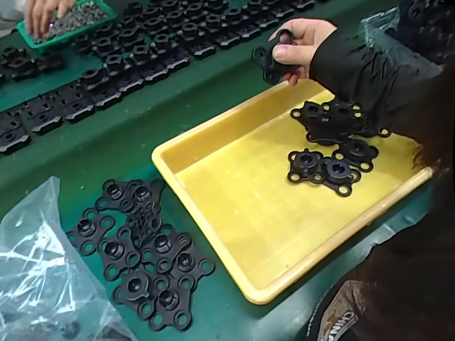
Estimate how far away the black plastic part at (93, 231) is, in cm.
41.9
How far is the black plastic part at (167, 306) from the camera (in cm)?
35.8
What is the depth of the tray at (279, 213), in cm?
43.3
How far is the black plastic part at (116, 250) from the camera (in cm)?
39.4
